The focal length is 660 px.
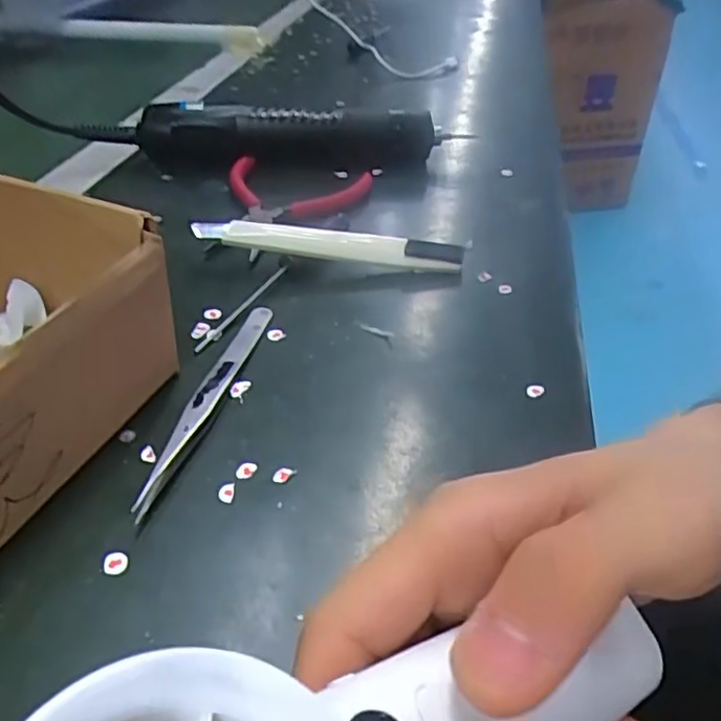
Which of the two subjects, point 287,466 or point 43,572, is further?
point 287,466

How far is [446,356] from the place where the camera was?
0.30 m

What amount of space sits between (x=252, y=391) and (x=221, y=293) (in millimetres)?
77

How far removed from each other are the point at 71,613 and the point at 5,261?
0.541 ft

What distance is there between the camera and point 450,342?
12.08 inches

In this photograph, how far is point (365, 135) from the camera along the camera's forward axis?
441 mm

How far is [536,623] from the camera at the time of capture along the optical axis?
0.12 metres

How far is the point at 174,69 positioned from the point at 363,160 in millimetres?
425

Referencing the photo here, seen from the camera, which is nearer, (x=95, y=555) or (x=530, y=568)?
(x=530, y=568)

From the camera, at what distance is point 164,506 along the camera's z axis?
22.9 centimetres

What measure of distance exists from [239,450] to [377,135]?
0.27 meters

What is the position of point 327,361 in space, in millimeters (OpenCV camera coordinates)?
(-15, 0, 292)

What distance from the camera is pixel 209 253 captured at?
35.5 centimetres

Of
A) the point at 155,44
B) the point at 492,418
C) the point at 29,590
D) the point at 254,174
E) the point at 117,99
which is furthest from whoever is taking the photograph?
the point at 117,99

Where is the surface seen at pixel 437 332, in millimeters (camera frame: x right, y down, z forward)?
(37, -13, 312)

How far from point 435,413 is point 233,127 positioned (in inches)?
10.23

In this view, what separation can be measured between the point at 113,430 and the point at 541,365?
0.590ft

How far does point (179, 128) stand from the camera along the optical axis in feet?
1.40

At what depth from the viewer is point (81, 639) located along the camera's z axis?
7.48 inches

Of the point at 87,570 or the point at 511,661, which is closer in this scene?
the point at 511,661

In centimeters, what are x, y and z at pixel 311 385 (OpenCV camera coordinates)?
(-2.1, 1.1, 28.1)

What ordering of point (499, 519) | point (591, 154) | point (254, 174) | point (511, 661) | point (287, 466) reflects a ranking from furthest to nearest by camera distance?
point (591, 154)
point (254, 174)
point (287, 466)
point (499, 519)
point (511, 661)

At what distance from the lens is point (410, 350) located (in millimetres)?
300
